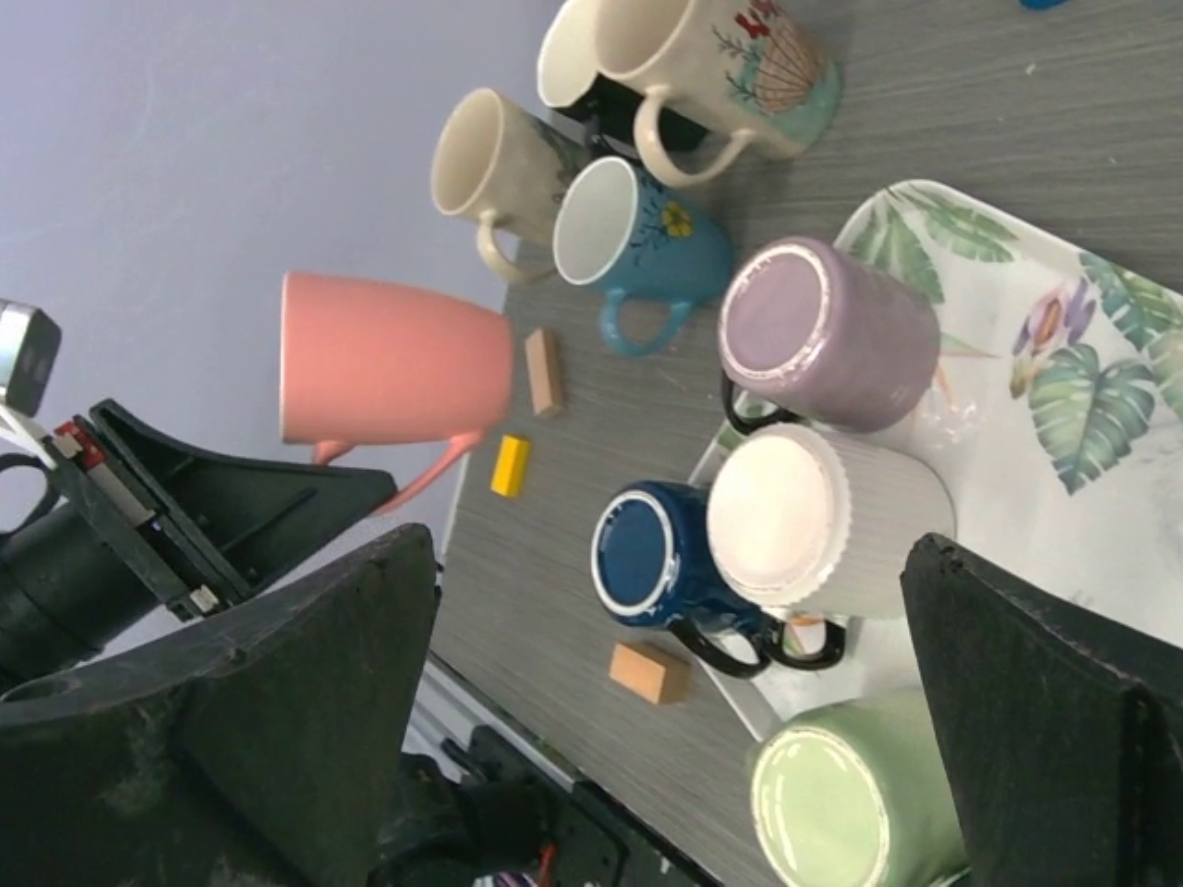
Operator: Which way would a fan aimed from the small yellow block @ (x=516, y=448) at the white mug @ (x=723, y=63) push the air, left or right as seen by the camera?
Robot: right
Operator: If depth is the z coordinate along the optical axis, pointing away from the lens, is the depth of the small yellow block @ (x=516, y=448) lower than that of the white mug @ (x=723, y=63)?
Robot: no
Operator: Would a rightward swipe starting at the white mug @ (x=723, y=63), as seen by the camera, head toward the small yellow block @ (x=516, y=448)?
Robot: no
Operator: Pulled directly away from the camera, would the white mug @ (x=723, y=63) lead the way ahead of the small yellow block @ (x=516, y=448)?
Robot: no
